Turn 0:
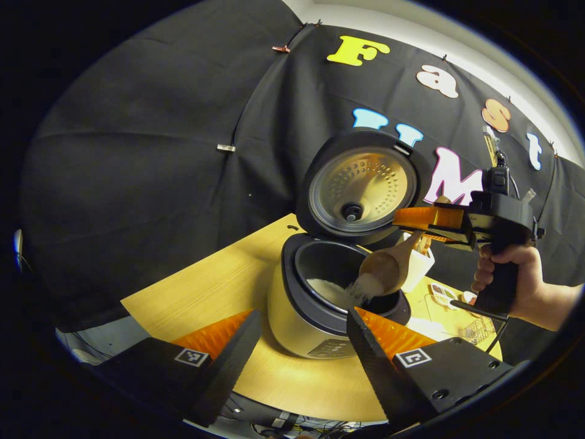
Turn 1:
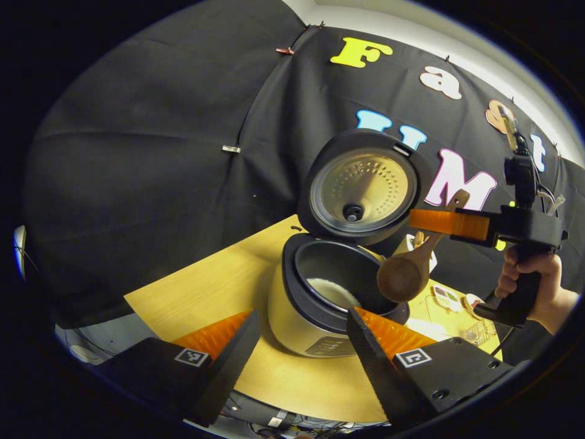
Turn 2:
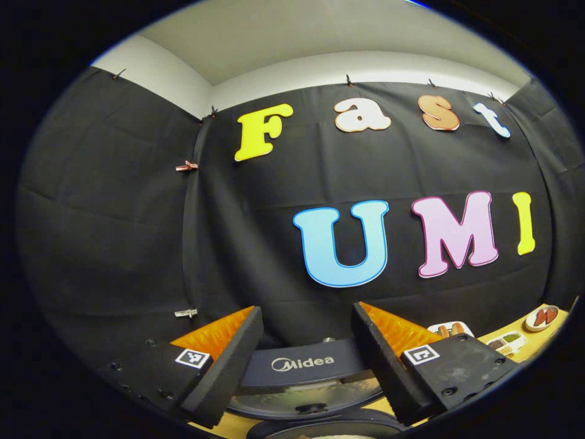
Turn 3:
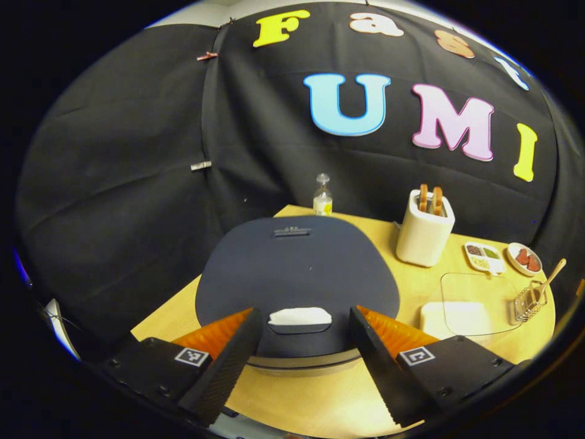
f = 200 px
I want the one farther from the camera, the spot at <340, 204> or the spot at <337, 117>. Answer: the spot at <340, 204>
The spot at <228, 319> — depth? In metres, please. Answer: about 0.116 m
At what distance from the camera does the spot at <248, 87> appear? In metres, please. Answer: about 0.663 m
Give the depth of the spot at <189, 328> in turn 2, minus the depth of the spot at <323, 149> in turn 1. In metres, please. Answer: 0.302 m
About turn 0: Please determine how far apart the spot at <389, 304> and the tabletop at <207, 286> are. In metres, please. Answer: about 0.342 m
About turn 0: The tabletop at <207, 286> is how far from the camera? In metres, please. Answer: about 0.341 m
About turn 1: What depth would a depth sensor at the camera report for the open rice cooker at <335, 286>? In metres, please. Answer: about 0.398 m
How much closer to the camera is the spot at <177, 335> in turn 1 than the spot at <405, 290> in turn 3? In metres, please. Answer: 0.155 m
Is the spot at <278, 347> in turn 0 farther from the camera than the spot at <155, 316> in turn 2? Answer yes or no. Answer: no
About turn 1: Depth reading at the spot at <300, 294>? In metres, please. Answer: about 0.229 m
